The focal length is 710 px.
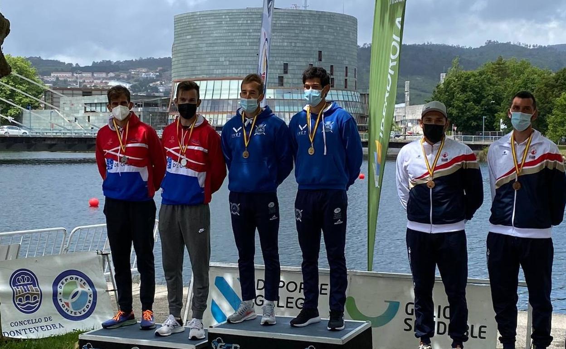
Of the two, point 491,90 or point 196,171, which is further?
point 491,90

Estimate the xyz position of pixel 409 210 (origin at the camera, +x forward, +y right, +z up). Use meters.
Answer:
(5.35, 0.95, -0.27)

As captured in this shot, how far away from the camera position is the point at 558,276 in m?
15.0

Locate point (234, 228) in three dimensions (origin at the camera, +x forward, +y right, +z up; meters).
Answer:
(5.55, -0.38, -0.42)

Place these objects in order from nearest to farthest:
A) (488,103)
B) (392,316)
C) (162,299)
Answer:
(392,316), (162,299), (488,103)

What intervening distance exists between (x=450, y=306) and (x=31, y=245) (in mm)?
5870

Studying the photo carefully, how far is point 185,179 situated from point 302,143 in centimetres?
96

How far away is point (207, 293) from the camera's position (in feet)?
18.5

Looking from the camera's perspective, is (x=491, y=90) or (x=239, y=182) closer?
(x=239, y=182)

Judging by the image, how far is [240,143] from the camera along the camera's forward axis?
216 inches

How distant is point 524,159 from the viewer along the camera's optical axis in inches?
201

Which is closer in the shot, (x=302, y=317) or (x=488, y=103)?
(x=302, y=317)

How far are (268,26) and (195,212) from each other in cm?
347

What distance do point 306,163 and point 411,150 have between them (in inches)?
32.9

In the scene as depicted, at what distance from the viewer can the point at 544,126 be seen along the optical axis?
2670 inches

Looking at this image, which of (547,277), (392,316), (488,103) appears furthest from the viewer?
(488,103)

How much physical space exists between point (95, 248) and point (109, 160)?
5.18 meters

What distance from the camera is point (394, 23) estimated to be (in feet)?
21.2

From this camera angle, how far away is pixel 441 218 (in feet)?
17.0

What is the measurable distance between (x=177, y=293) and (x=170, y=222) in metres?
0.58

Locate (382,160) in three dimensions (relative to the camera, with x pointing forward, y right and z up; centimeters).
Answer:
(665, 93, 13)

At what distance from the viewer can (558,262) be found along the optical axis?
17.3m

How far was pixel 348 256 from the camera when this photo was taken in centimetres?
1755
